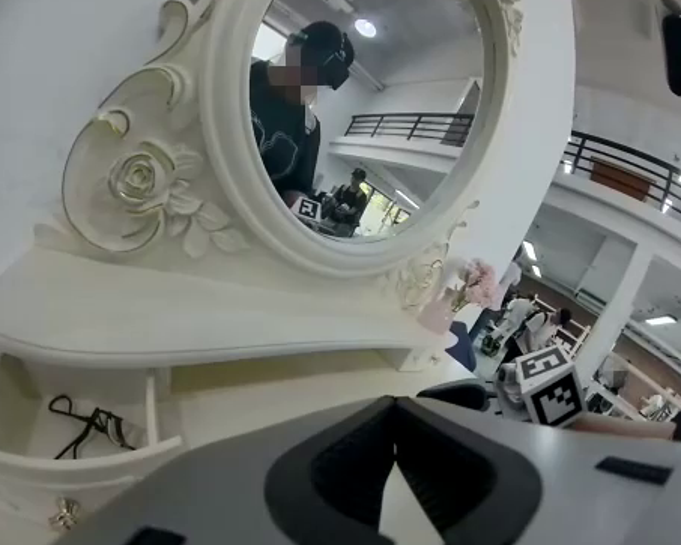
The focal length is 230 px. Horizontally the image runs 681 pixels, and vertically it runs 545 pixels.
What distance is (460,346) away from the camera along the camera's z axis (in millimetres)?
854

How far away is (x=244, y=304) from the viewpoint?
0.28m

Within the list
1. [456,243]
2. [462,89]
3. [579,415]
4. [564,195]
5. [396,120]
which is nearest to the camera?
[579,415]

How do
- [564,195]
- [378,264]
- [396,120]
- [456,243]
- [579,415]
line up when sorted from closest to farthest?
[579,415] → [378,264] → [456,243] → [564,195] → [396,120]

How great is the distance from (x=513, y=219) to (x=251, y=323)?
0.90m

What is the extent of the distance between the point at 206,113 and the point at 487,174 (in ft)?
1.77

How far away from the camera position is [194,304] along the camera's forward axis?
23.0 centimetres

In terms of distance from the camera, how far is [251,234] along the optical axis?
279 mm

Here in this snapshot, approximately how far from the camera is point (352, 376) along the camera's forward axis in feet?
1.22

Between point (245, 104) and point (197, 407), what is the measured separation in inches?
12.21

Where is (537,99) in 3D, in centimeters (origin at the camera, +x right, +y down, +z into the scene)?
(55.4, -54.5, 43.3)

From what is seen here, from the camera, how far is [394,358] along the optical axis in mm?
438

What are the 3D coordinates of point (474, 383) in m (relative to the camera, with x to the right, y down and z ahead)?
(0.176, 0.151, 0.249)

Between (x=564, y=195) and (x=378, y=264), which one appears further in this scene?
(x=564, y=195)

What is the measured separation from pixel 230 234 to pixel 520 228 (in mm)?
1079

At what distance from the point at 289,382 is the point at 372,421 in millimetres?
258

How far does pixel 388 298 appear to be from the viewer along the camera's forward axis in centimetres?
48.0

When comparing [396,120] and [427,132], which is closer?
[427,132]

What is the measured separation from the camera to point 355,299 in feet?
1.40

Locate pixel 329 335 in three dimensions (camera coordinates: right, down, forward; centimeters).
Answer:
(-1.5, 8.0, 28.4)

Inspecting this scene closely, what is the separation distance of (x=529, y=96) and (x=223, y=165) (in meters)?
0.75

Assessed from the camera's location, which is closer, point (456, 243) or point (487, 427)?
point (487, 427)

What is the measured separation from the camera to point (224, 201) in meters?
0.25
